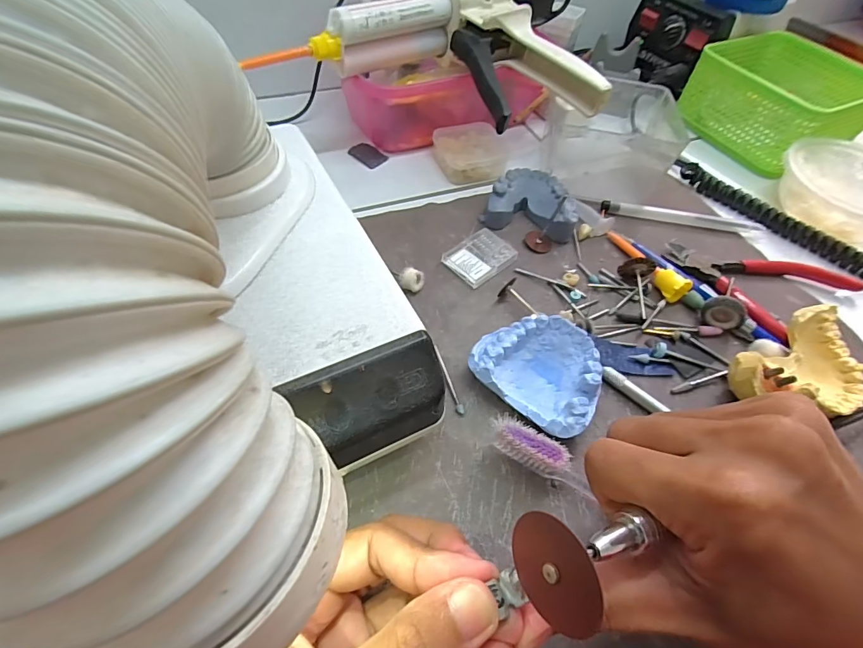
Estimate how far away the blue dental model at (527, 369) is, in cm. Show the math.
Endpoints: (479, 340), (591, 422)
Real span: about 7.7 cm
Span in pixels = sqrt((591 - 479)^2 + (422 - 340)^2) = 139 px
Focal length: about 440 px
Distance = focal length * real span / span in pixels = 440 * 7.7 / 139 = 24.4 cm
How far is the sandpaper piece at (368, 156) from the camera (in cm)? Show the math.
Endpoints: (353, 145), (381, 164)
Real span: about 2.9 cm
Span in pixels = sqrt((381 - 353)^2 + (164 - 145)^2) = 34 px
Distance = focal length * real span / span in pixels = 440 * 2.9 / 34 = 37.5 cm
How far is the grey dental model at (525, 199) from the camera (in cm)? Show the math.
Endpoints: (487, 198), (578, 216)
Real span: about 7.1 cm
Span in pixels = sqrt((578 - 487)^2 + (216 - 198)^2) = 93 px
Distance = focal length * real span / span in pixels = 440 * 7.1 / 93 = 33.6 cm
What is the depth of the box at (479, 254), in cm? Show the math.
Endpoints: (455, 274), (504, 240)
Real span: about 4.2 cm
Span in pixels = sqrt((504 - 455)^2 + (274 - 240)^2) = 60 px
Distance = focal length * real span / span in pixels = 440 * 4.2 / 60 = 30.8 cm
